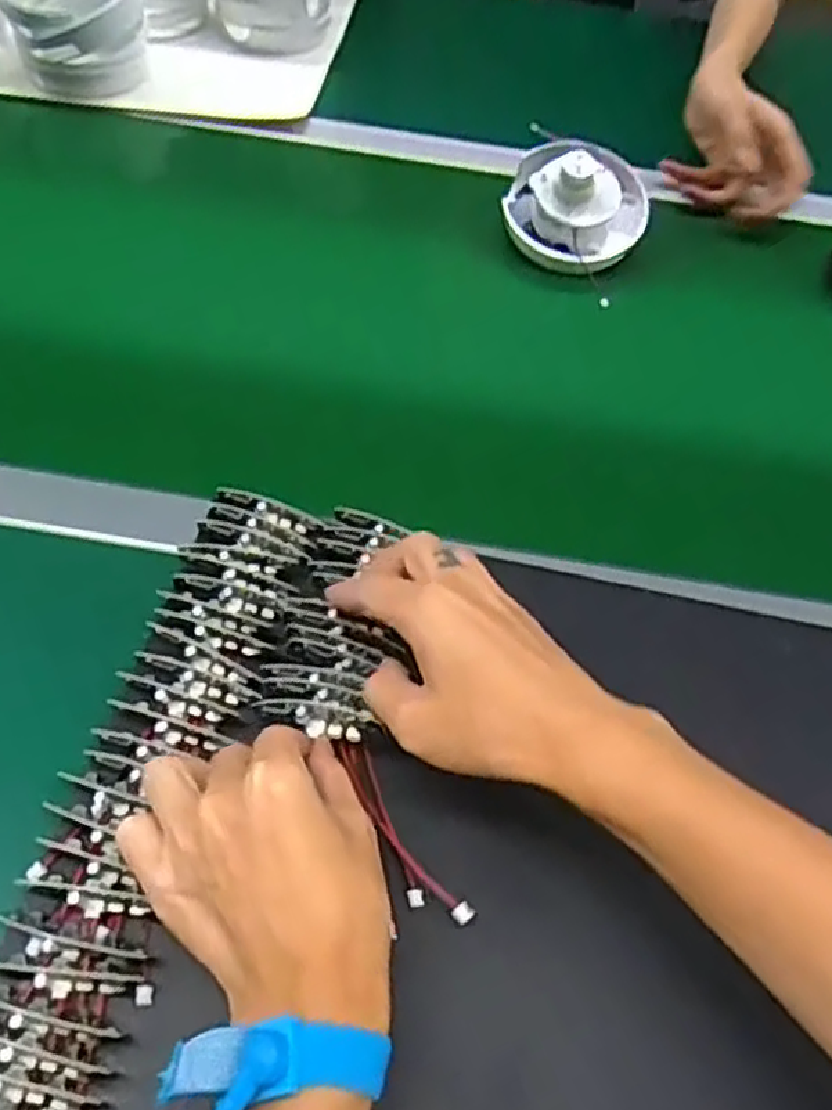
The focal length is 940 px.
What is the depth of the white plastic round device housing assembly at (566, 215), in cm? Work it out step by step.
Opposite edges: (501, 207), (650, 207)
Real size ≈ 11.0 cm
Apparent size = 650 - 501 = 149 px
Depth = focal length · real size / apparent size = 940 · 11.0 / 149 = 69.4 cm
